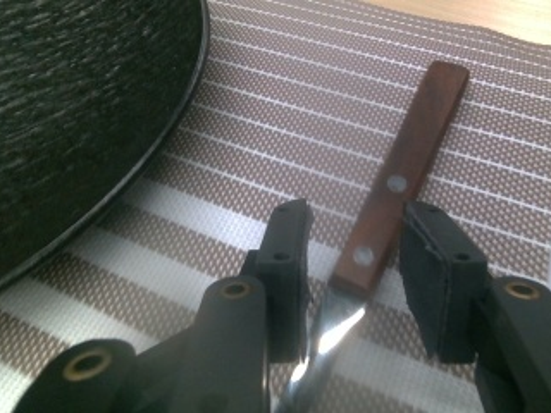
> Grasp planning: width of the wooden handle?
approx. 1.4 centimeters
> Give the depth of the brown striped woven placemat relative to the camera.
approx. 14.0 centimeters
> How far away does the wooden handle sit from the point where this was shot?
approx. 13.1 centimeters
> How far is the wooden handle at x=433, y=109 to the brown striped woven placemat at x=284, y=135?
approx. 5.4 centimeters
